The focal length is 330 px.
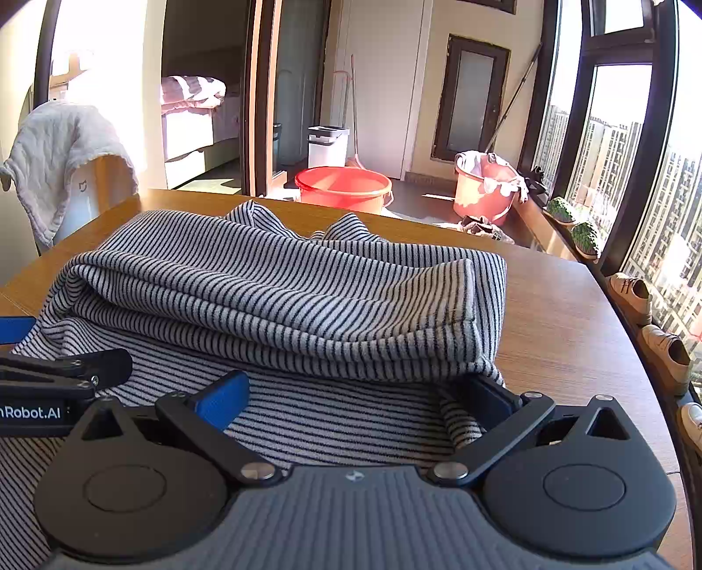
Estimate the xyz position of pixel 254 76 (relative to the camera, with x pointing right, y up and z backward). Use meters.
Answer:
(-0.466, 1.026, -1.211)

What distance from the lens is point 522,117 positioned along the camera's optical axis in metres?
1.811

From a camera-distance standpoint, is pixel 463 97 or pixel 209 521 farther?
pixel 463 97

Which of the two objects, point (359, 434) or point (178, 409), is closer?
point (178, 409)

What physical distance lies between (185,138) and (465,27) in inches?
76.13

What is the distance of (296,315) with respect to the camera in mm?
145

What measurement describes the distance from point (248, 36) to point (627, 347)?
165.6 cm

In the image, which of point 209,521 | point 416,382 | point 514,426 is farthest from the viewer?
point 416,382

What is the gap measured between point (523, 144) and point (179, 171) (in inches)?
89.35

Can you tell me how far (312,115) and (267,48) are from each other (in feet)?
3.036

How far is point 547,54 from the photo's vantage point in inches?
56.91

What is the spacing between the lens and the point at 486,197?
1.595 meters

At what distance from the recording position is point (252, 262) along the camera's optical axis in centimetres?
16.3

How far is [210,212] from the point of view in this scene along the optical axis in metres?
0.321

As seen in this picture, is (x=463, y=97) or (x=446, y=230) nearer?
(x=446, y=230)

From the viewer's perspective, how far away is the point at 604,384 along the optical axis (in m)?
0.172

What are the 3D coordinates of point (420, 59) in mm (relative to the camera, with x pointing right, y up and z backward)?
(430, 1595, -1739)

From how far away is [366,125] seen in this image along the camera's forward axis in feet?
6.758

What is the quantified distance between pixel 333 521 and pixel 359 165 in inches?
84.41

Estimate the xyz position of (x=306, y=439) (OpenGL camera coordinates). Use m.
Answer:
(-0.021, -0.060, -0.129)

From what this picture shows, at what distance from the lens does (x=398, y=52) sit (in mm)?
1729

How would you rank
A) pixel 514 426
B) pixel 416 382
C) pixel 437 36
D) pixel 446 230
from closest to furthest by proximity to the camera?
1. pixel 514 426
2. pixel 416 382
3. pixel 446 230
4. pixel 437 36

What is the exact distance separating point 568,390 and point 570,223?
1.427 meters
